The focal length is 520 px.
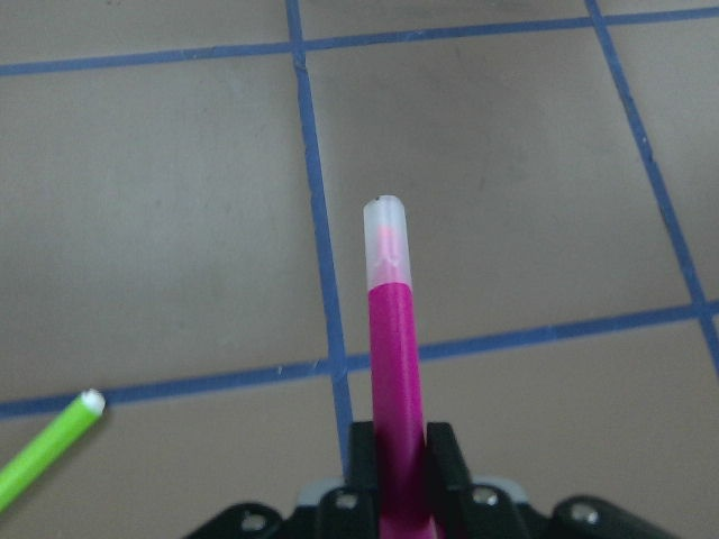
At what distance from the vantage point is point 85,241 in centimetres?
33.5

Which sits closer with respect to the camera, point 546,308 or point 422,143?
point 546,308

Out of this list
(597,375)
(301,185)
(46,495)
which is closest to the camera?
(46,495)

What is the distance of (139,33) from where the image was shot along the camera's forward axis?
0.391 m

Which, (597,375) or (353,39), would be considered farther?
(353,39)

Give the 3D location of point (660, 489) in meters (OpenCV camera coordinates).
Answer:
(0.174, 0.127, 0.302)

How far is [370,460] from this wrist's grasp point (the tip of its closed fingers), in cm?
2.9

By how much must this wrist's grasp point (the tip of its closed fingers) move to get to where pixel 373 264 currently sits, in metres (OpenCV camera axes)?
(-0.008, -0.060, 0.018)

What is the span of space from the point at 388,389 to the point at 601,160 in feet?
0.968

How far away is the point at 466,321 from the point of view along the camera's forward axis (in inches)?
12.91

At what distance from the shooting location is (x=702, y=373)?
32.4cm

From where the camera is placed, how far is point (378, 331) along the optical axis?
0.164 m

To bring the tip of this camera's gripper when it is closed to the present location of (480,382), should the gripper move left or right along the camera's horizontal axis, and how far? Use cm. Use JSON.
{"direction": "right", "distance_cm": 6.0}

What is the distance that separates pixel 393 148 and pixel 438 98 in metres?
0.055

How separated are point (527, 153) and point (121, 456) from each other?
12.79 inches

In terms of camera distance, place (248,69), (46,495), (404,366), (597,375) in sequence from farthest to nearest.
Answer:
1. (248,69)
2. (597,375)
3. (46,495)
4. (404,366)

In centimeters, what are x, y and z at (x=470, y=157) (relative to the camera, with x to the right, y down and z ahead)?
(7.7, -8.0, 36.7)

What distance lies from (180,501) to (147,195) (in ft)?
0.630

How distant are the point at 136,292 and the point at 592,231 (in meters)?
0.300

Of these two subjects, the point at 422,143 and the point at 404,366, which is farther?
the point at 422,143

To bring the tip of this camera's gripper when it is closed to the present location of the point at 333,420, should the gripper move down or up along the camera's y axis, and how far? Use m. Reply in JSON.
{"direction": "down", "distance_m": 0.030}

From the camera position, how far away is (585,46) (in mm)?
404

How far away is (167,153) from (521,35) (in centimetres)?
28.1

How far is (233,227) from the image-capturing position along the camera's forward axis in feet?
1.123

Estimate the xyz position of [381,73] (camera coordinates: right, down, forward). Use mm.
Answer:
(15, -147, 388)

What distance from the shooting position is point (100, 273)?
32.8 centimetres

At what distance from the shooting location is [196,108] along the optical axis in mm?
371
